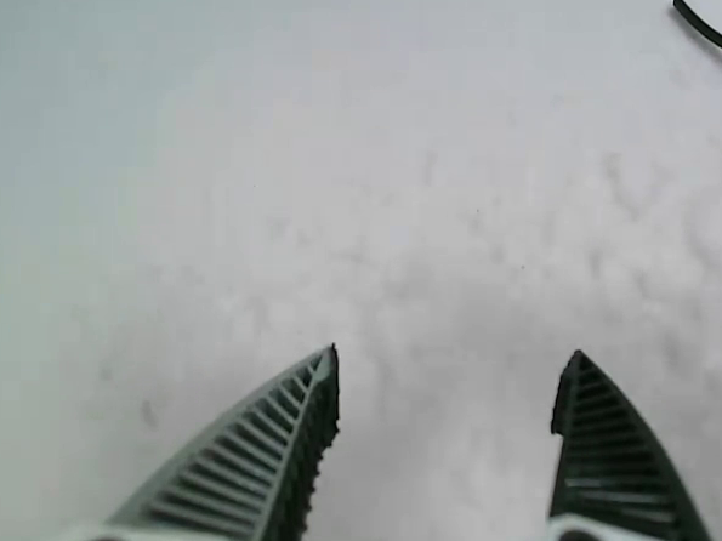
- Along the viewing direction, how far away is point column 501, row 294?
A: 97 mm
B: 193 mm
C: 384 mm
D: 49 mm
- B: 193 mm
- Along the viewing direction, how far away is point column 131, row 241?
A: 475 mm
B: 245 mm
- B: 245 mm
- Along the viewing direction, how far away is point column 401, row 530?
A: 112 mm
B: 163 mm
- B: 163 mm
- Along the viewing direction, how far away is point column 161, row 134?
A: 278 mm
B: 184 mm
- A: 278 mm
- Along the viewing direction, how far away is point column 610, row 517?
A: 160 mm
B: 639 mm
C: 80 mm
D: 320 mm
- C: 80 mm
